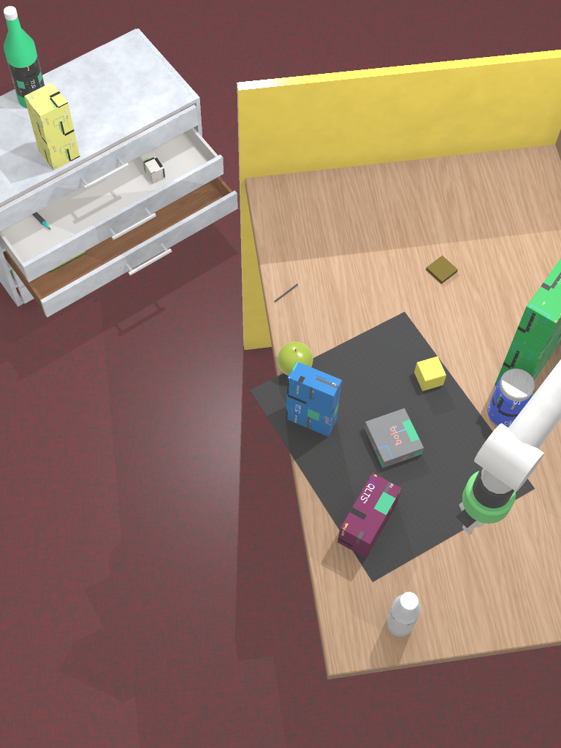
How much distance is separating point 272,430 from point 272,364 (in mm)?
201

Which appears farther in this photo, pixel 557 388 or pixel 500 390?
pixel 500 390

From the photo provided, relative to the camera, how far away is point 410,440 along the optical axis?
82.55 inches

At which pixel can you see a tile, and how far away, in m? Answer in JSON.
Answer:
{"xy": [441, 269], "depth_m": 2.302}

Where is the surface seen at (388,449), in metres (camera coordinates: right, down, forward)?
(0.203, 0.141, 2.088)

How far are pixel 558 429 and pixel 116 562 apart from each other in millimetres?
1202

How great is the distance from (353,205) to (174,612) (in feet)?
3.58

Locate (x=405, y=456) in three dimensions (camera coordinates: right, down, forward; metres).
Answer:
(0.235, 0.155, 2.095)

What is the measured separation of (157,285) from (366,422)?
1.23 metres

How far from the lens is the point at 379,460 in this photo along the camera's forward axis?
210.5 cm

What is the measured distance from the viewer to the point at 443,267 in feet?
7.56

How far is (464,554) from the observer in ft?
6.65

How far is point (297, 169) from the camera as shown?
2415 mm

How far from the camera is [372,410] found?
7.080ft

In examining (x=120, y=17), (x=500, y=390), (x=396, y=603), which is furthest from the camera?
(x=120, y=17)

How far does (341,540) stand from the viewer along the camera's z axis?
2.01m

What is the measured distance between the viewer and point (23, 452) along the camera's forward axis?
2931mm

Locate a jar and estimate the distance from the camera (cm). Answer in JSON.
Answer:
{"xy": [510, 396], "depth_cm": 203.7}

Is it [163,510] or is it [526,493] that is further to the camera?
[163,510]
